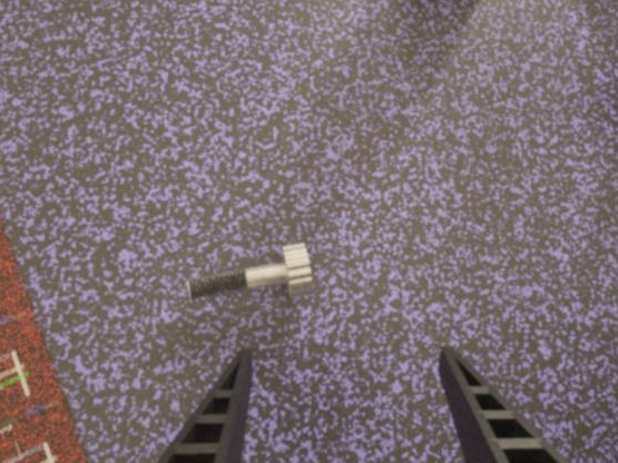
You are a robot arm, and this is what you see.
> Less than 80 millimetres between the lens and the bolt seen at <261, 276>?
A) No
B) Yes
A
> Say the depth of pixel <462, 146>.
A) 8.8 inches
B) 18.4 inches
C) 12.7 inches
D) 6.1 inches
A
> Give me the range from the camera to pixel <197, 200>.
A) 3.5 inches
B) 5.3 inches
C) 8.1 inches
C
